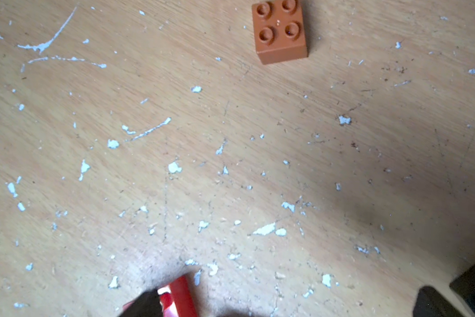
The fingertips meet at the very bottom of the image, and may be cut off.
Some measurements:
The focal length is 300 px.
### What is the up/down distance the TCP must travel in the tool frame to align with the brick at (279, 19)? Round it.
6 cm up

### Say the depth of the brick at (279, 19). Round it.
Approximately 19 cm

